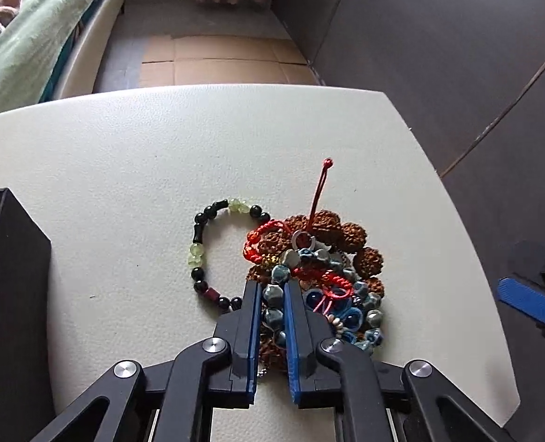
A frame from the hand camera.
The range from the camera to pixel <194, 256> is 15.4cm.
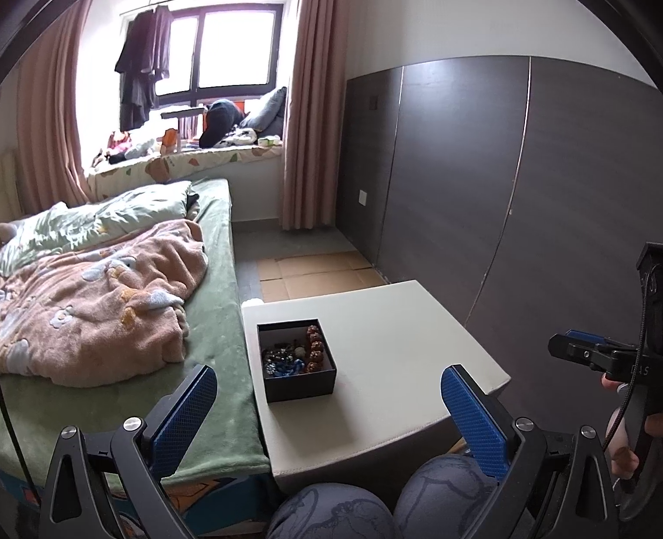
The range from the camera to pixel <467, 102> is 75.4cm.
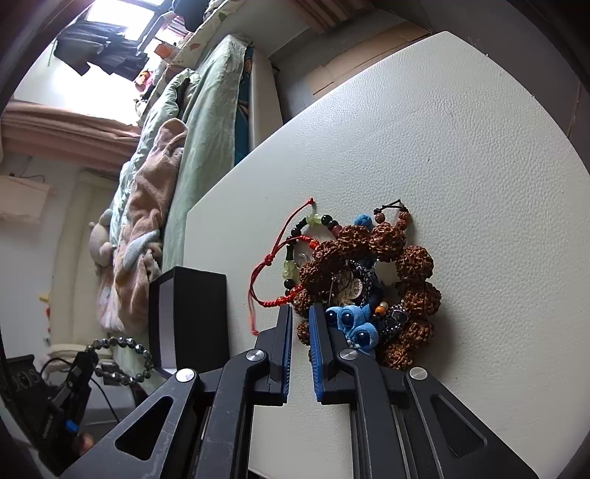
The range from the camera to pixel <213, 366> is 18.9cm.
